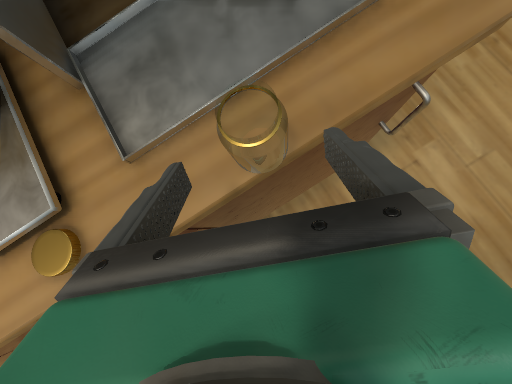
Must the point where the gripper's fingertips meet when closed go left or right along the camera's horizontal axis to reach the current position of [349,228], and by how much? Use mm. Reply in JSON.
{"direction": "right", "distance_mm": 28}

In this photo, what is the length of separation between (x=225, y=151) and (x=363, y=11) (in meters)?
0.28

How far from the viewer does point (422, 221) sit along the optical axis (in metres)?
0.06

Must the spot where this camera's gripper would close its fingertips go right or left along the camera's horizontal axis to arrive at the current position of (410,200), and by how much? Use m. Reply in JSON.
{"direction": "right", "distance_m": 0.048}

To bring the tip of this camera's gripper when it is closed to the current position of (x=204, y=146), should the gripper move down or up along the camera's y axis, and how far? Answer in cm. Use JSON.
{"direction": "up", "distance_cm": 3.9}

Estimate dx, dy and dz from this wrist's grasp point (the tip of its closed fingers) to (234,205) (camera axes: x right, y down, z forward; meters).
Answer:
(-0.043, 0.054, 0.306)

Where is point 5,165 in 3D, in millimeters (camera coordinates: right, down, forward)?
(-364, -39, 338)

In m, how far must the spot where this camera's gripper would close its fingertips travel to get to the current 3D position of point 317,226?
0.12

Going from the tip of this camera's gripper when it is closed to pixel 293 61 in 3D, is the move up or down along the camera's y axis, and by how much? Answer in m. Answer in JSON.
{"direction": "up", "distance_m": 0.160}

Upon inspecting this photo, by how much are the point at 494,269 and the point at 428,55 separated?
47.96 inches

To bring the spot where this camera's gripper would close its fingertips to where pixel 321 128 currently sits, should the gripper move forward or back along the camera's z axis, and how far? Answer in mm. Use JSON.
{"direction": "forward", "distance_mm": 126}

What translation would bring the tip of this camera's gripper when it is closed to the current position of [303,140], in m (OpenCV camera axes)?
(0.065, -0.044, 0.127)

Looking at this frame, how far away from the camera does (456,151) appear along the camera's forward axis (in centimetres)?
112.1

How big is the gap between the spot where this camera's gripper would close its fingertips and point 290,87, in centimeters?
19.2

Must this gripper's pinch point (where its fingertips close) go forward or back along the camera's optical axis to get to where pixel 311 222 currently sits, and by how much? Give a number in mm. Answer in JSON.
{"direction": "back", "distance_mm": 114}

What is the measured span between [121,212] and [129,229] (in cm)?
25.6

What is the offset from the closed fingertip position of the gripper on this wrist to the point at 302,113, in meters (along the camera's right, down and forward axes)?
(0.065, -0.082, 0.133)

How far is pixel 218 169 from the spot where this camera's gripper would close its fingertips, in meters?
0.15

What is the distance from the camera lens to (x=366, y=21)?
0.32 meters

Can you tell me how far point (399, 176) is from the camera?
3.87 inches
